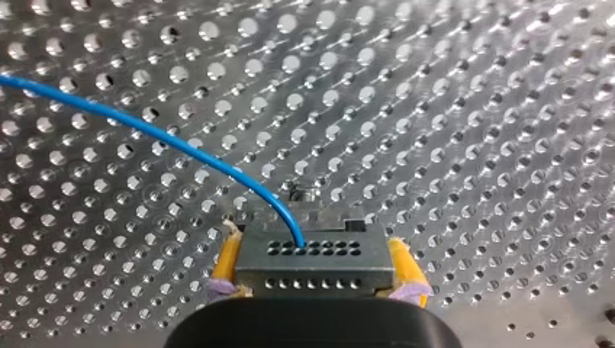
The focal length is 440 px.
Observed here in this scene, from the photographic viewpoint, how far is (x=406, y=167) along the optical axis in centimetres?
25.8

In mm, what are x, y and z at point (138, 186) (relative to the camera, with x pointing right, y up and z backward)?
(-102, 0, -262)

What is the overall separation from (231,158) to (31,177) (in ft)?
0.390

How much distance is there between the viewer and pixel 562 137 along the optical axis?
0.820 ft

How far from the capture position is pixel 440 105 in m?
0.241

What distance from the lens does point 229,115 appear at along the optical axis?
24.3 cm

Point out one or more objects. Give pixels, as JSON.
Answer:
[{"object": "connector", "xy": [315, 261]}]

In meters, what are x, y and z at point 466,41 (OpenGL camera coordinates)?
(0.081, 0.075, -0.226)

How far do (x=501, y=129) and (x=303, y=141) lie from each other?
112 millimetres

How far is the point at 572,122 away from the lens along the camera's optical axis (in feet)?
0.808

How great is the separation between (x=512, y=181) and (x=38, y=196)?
0.936 feet

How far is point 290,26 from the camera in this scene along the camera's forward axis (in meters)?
0.223

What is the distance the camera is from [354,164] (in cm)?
25.7

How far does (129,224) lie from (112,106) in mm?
76

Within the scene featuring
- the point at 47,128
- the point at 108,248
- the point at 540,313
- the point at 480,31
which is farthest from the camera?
the point at 540,313

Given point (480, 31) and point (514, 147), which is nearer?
point (480, 31)

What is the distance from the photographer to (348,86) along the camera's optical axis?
0.236m

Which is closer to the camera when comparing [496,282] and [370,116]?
[370,116]
